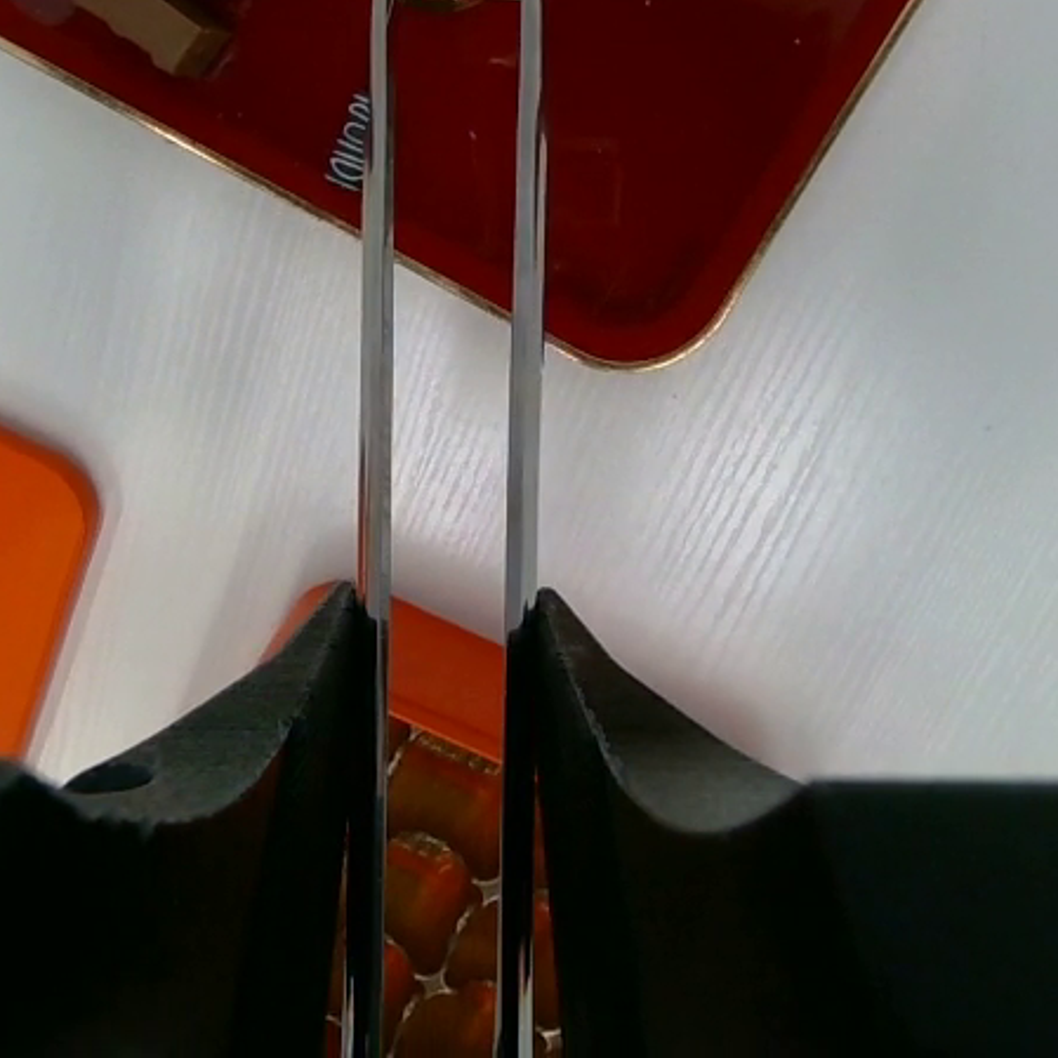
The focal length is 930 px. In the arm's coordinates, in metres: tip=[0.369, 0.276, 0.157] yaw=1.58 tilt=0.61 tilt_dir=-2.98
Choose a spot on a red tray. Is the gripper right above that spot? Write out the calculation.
Red tray: pixel (712, 50)
Going straight down, the gripper lands at: (502, 427)
Error right in the picture ≈ 0.055 m
Error up in the picture ≈ 0.104 m
Picture right, in the arm's axes = (cos(yaw), sin(yaw)) = (cos(1.58), sin(1.58)) = (-0.009, 1.000)
Picture up, in the arm's axes = (-sin(yaw), cos(yaw)) = (-1.000, -0.009)
Move = error right × picture right + error up × picture up = 0.055 × (-0.009, 1.000) + 0.104 × (-1.000, -0.009) = (-0.104, 0.054) m
New position = tip + move = (0.369, 0.276) + (-0.104, 0.054) = (0.265, 0.330) m
Length of the move = √((-0.104)² + 0.054²) = 0.117 m
Lined up (within 0.02 m)? 0.117 ≥ 0.02, so no
